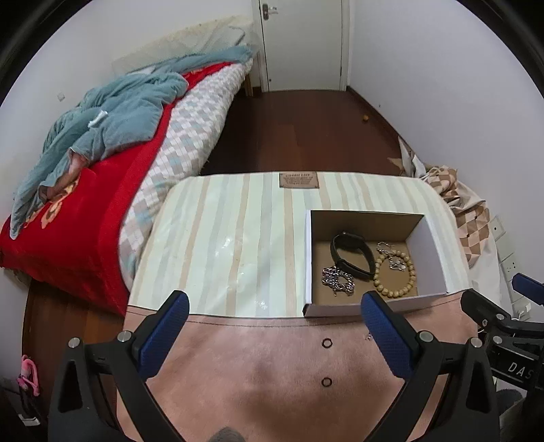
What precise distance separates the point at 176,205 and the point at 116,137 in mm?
369

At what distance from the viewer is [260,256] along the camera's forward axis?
0.307m

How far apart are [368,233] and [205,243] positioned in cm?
25.5

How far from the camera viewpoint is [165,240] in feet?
1.096

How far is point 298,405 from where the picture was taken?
7.33 inches

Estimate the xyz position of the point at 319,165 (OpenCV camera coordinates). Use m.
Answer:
(0.257, -0.368, 1.114)

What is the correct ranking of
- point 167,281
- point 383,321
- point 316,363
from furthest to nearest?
point 167,281, point 316,363, point 383,321

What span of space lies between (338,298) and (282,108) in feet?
5.774

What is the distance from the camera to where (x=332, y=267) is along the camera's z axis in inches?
11.22

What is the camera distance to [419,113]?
879 millimetres

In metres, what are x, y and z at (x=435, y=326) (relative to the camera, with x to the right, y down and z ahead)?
(0.239, 0.142, 0.216)

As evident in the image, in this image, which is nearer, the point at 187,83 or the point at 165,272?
the point at 165,272

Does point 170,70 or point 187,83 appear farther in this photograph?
point 170,70

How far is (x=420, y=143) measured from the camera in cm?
95.4

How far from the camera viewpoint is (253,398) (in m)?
0.194

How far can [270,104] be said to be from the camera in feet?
5.468

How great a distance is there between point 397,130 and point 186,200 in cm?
148.1

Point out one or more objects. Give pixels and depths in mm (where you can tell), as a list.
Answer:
- silver chain [338,281]
- dark wooden floor [299,136]: 1301 mm
- pink mat [272,374]: 213 mm
- open cardboard box [428,252]: 231 mm
- small silver bracelet [393,258]
- black band [352,253]
